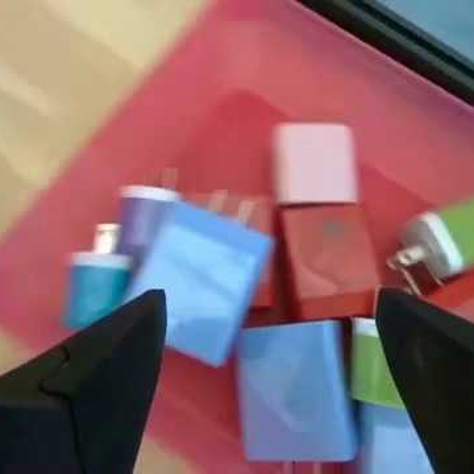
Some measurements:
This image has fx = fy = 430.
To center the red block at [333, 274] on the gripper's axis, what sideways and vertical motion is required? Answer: Right: 35 millimetres / down: 32 millimetres.
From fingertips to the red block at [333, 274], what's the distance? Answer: 99 millimetres.
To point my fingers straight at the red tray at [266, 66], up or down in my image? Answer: Up.
